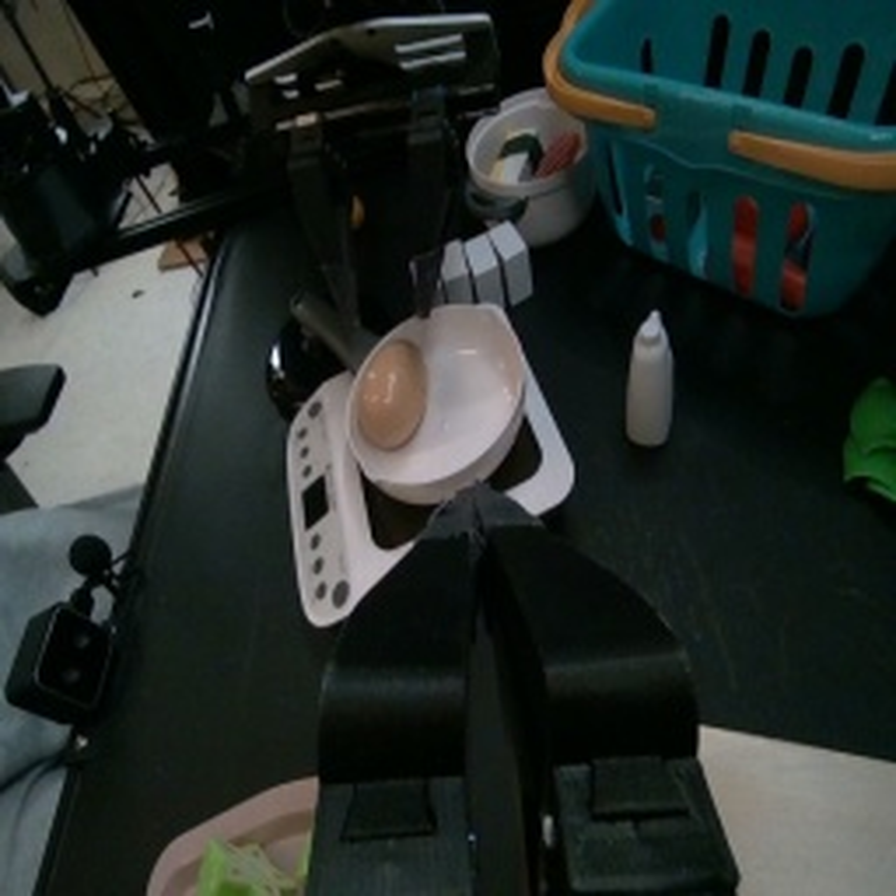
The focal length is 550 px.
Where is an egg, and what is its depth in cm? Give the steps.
Pixel: (390, 407)
Edges: (358, 395), (425, 395)
Apparent span = 425 − 358 = 67 px
Real span ≈ 4.1 cm
Depth = focal length × real span ÷ apparent span = 550 × 4.1 ÷ 67 = 33.7 cm
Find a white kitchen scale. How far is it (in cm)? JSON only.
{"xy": [341, 547], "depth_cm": 33.1}
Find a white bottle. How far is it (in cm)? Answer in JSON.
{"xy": [652, 372], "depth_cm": 31.7}
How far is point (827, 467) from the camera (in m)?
0.316
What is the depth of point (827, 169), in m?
0.265
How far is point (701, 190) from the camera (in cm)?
34.2
